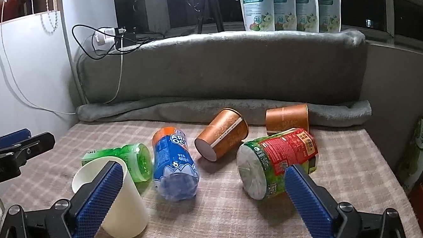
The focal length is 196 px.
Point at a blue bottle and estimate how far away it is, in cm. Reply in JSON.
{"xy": [174, 165], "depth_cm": 25.1}
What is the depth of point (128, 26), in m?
0.984
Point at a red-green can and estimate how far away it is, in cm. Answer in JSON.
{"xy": [277, 161], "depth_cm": 21.5}
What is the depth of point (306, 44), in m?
0.367
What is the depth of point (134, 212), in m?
0.203
